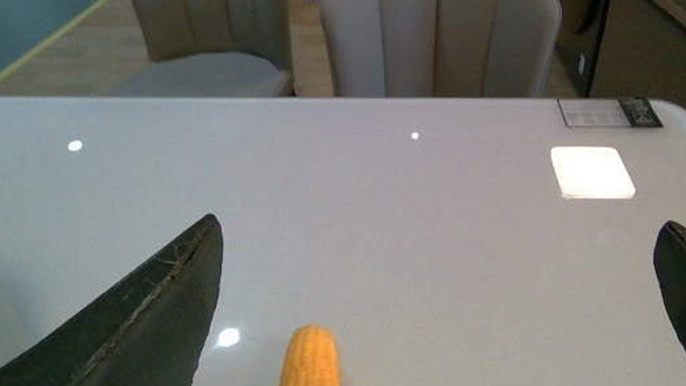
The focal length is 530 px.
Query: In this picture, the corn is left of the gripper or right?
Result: Left.
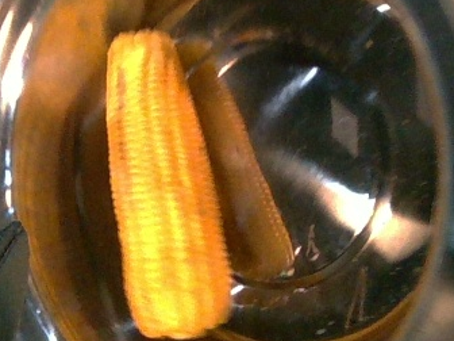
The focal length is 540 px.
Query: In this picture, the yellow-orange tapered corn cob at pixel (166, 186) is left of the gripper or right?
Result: Left.
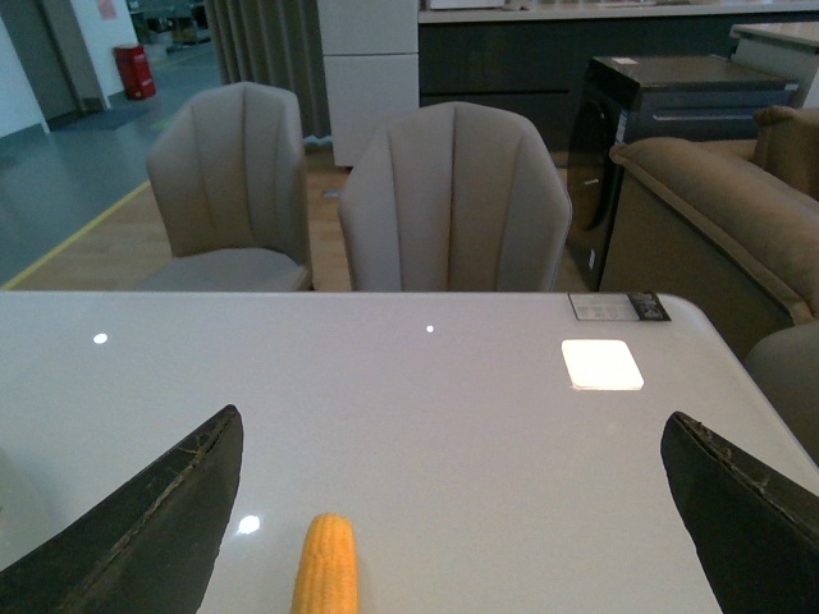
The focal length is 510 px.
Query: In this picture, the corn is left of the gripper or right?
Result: Left.
